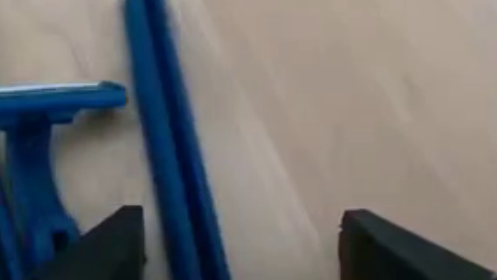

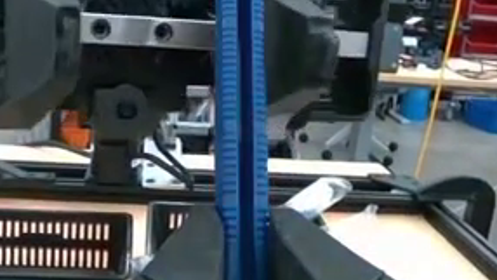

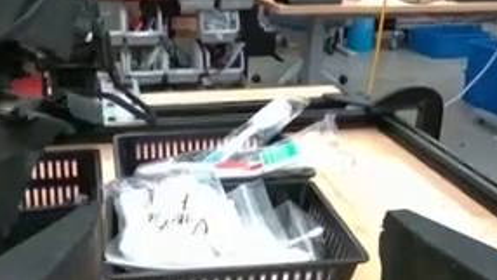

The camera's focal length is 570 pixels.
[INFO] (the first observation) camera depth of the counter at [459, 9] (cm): 14.7
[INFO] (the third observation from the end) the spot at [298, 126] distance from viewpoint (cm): 12.8
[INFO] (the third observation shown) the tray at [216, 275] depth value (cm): 32.2
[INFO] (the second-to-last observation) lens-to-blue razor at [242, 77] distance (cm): 11.1
